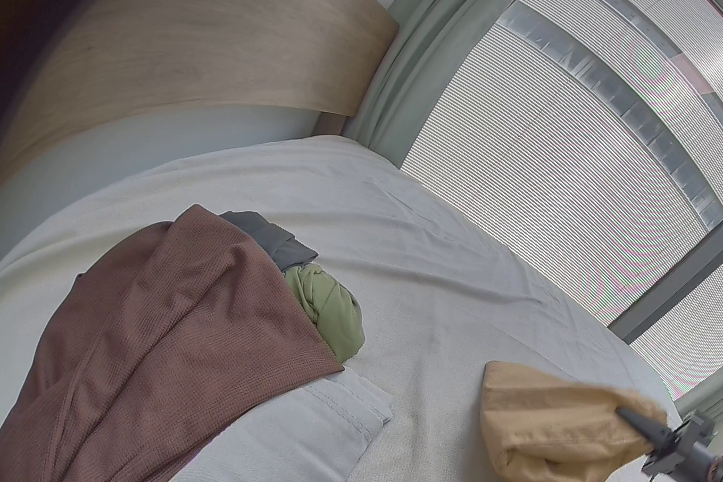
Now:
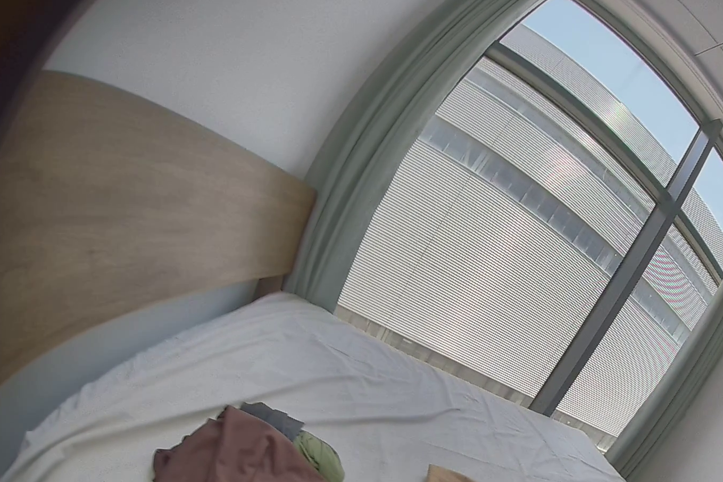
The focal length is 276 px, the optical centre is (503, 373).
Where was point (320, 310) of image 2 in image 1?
[384, 161]
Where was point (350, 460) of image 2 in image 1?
[380, 325]
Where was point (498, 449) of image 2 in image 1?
[581, 364]
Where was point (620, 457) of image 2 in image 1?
[686, 413]
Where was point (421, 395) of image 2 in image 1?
[496, 273]
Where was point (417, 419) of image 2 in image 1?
[489, 298]
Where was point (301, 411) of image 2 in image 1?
[321, 244]
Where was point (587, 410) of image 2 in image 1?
[669, 350]
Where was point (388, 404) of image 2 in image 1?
[452, 269]
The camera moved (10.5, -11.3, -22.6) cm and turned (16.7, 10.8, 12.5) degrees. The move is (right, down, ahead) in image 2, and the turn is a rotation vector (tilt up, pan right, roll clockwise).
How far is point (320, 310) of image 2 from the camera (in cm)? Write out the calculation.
Same point in image 1: (384, 161)
Lens distortion: too large to triangulate
Estimated depth ~ 109.1 cm
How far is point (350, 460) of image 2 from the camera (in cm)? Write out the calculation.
Same point in image 1: (380, 325)
Lens distortion: too large to triangulate
Estimated depth ~ 54.1 cm
